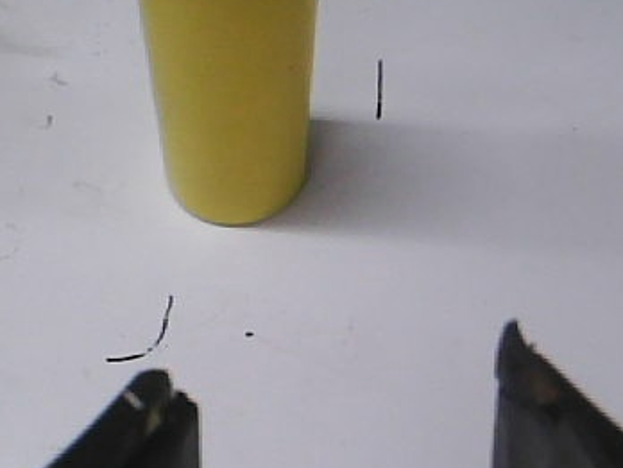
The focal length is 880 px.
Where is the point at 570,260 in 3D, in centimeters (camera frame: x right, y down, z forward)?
(11.3, 1.2, 38.5)

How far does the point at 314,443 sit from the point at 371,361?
0.04 metres

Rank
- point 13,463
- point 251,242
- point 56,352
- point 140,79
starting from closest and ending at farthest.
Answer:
point 13,463, point 56,352, point 251,242, point 140,79

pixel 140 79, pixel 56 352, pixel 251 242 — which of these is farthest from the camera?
pixel 140 79

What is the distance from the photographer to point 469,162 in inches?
16.13

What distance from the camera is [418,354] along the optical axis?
0.36 meters

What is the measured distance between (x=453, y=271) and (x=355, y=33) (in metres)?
0.14

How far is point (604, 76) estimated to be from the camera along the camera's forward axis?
0.44 m

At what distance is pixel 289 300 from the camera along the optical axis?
0.37 m

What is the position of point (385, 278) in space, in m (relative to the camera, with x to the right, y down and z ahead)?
(0.032, 0.019, 0.376)

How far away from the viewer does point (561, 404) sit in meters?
0.10

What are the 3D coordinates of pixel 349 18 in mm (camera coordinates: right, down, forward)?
(20, -112, 453)

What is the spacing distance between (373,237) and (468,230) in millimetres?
43

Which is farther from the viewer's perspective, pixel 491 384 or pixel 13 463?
pixel 491 384

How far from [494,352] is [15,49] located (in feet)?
0.88

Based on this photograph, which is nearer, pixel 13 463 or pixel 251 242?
pixel 13 463

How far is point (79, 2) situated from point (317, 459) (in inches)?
10.31

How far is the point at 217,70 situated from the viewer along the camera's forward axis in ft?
0.98

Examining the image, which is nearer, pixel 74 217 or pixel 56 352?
pixel 56 352

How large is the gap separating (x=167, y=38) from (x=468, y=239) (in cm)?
16.6

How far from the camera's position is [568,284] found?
0.38 meters

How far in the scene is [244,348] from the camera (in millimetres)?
357

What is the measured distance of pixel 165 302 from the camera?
0.37 m
